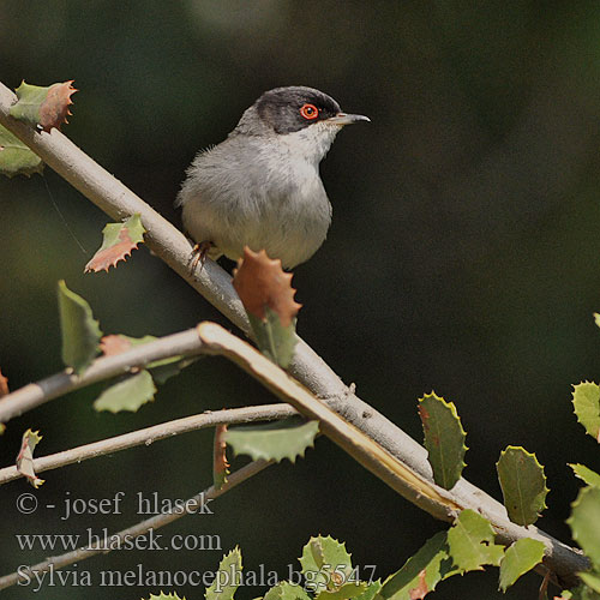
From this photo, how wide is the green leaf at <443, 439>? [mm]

14 millimeters

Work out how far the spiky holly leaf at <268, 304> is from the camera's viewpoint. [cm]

40.6 centimeters

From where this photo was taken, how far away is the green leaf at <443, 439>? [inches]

17.6 inches

